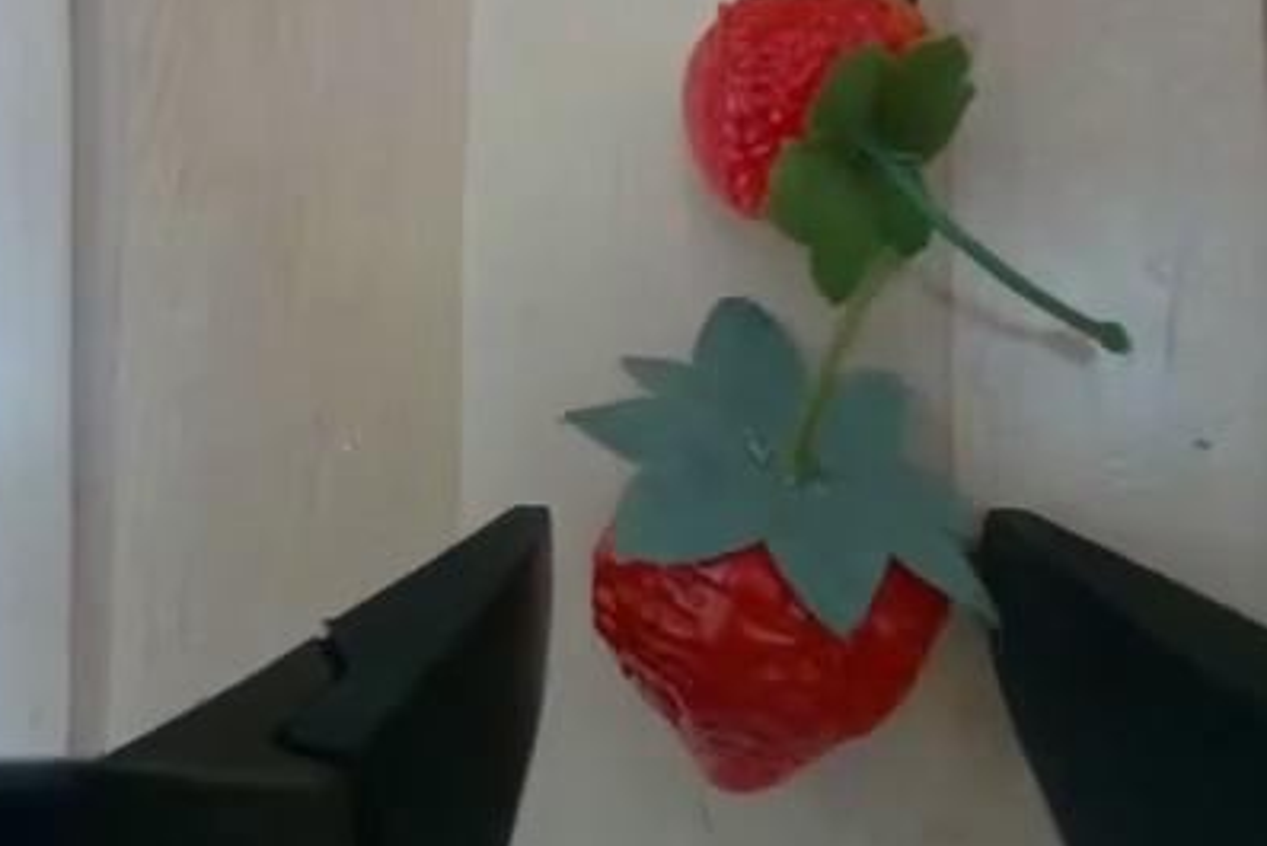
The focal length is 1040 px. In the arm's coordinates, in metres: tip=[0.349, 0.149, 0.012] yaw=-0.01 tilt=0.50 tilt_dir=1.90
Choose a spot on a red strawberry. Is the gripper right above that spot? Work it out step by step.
Red strawberry: pixel (761, 633)
Spot straight below the gripper: (770, 551)
Offset right in the image ≈ 0.001 m
Offset up in the image ≈ -0.005 m
Image right, in the arm's axes = (cos(yaw), sin(yaw)) = (cos(-0.01), sin(-0.01)) = (1.000, -0.010)
Image up, in the arm's axes = (-sin(yaw), cos(yaw)) = (0.010, 1.000)
Move = offset right × image right + offset up × image up = 0.001 × (1.000, -0.010) + (-0.005) × (0.010, 1.000) = (0.001, -0.005) m
Goal = tip + move = (0.349, 0.149) + (0.001, -0.005) = (0.350, 0.144) m
Distance to move = √(0.001² + (-0.005)²) = 0.005 m
Lined up (within 0.02 m)? 0.005 < 0.02, so yes
